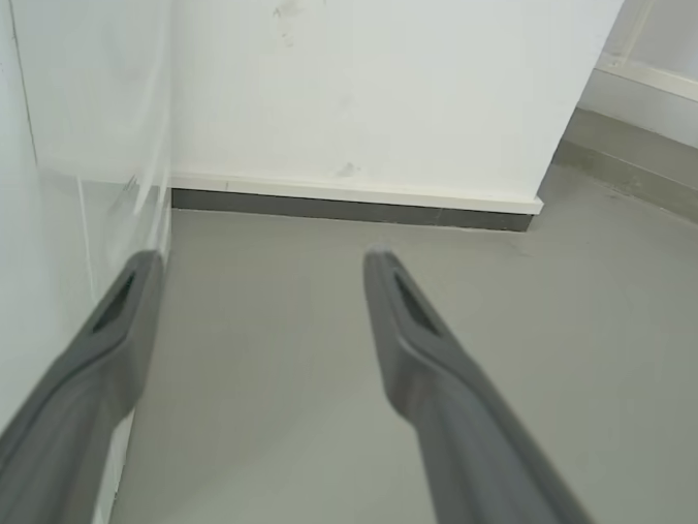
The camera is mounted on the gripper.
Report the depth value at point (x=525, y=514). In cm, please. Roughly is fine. 7 cm
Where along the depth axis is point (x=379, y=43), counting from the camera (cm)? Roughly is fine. 79 cm
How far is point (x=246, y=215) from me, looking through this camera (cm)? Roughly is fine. 95 cm
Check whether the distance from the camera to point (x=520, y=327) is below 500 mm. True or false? false
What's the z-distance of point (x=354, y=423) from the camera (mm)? 644 mm
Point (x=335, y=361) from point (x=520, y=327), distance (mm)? 309 mm
